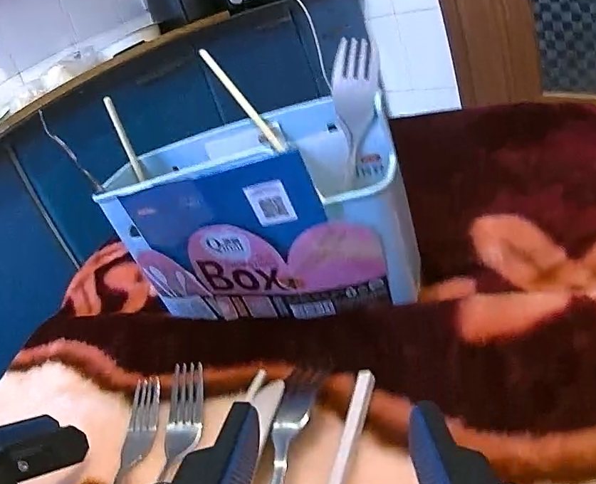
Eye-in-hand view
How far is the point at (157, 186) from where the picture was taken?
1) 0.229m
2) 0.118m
1
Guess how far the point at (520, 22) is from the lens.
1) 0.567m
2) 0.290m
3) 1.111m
3
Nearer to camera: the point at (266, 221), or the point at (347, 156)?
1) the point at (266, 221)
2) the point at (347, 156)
1
